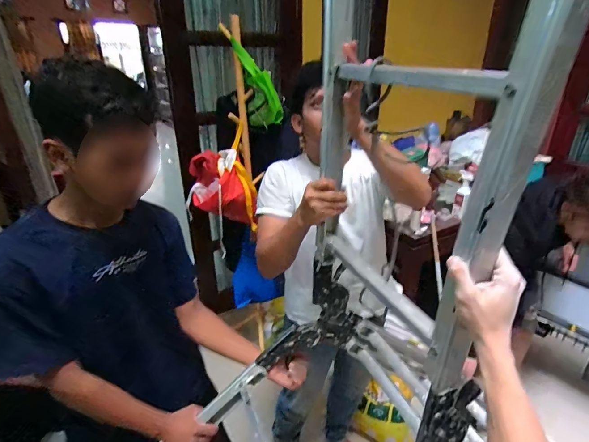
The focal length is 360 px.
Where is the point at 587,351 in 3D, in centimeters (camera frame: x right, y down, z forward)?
(140.7, 62.5, 162.7)

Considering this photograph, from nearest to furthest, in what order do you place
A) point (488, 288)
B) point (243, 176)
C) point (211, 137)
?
point (488, 288) < point (243, 176) < point (211, 137)

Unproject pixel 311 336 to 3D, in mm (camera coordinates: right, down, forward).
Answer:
(45, 291, 898)

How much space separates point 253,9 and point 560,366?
7.813 ft

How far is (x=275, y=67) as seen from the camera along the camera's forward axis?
201.7cm

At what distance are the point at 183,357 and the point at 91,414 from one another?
0.25m

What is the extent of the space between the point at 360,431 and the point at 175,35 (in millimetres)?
1977

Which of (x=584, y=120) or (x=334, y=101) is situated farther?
(x=584, y=120)

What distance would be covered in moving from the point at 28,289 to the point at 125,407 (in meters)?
0.41

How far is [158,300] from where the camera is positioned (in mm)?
889

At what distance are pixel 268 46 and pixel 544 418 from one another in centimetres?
241.6

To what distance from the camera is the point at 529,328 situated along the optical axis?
1.48 m

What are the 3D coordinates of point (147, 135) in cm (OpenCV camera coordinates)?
(-27.4, -16.1, 68.5)

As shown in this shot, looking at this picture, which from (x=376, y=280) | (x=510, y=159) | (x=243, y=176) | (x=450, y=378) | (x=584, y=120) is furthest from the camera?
(x=584, y=120)

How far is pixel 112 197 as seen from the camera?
692mm

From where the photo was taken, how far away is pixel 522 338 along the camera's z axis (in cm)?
147.8

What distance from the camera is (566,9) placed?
0.29m

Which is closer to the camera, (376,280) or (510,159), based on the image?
(510,159)

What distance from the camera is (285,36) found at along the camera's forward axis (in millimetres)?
1968

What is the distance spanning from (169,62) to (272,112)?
2.447ft

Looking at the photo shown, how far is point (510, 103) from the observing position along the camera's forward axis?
0.34m

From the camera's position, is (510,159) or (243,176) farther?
(243,176)

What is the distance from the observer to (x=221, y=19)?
1790 millimetres
